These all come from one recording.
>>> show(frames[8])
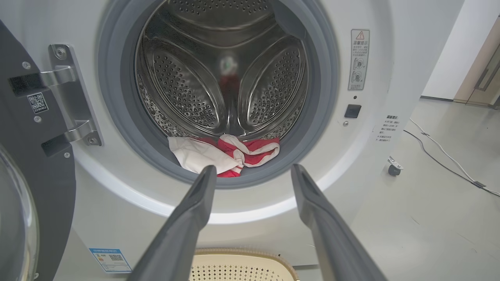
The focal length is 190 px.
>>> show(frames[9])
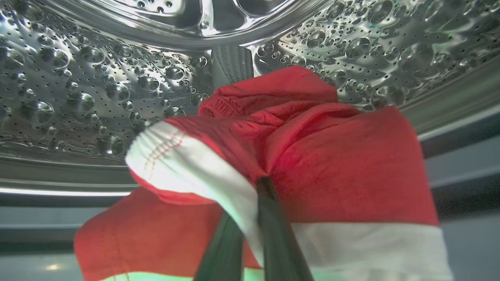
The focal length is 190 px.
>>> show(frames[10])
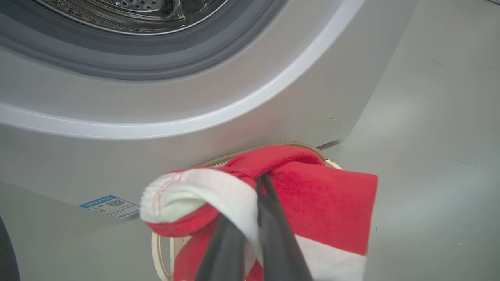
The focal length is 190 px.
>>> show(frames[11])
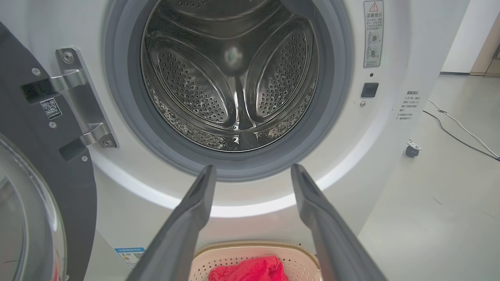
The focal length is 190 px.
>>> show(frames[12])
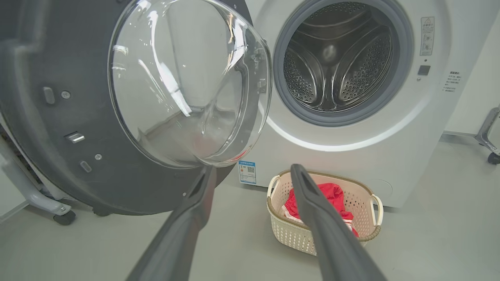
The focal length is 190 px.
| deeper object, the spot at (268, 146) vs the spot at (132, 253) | the spot at (268, 146) |
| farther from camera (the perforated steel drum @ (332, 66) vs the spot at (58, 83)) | the perforated steel drum @ (332, 66) |
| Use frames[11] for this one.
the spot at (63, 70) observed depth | 221 mm |
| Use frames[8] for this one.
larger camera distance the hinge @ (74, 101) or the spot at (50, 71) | the hinge @ (74, 101) |
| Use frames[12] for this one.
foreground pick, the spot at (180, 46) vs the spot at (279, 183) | the spot at (180, 46) |
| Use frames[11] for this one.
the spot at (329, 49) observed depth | 253 mm |
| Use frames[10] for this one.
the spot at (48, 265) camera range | 333 mm |
